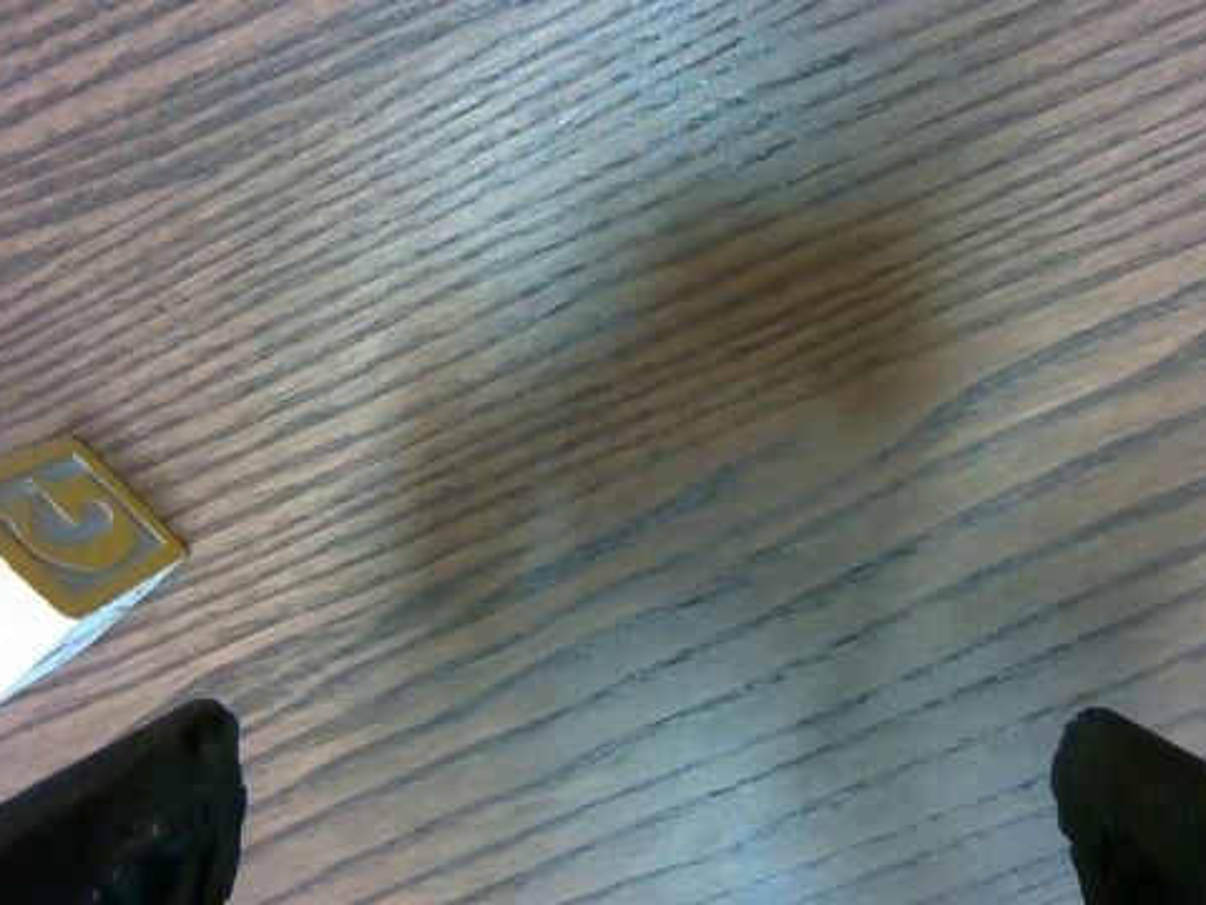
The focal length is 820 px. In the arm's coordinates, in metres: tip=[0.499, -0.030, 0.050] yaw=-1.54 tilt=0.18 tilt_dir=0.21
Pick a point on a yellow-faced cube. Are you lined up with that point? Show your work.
Yellow-faced cube: pixel (18, 554)
Where the gripper would land: (680, 555)
Offset right in the image ≈ -0.108 m
Offset up in the image ≈ 0.007 m
Image right, in the arm's axes = (cos(yaw), sin(yaw)) = (cos(-1.54), sin(-1.54)) = (0.031, -1.000)
Image up, in the arm's axes = (-sin(yaw), cos(yaw)) = (1.000, 0.031)
Move = offset right × image right + offset up × image up = -0.108 × (0.031, -1.000) + 0.007 × (1.000, 0.031) = (0.004, 0.108) m
Target = tip + move = (0.499, -0.030) + (0.004, 0.108) = (0.503, 0.078) m
Distance to move = √(0.004² + 0.108²) = 0.108 m
Lined up (within 0.02 m)? 0.108 ≥ 0.02, so no
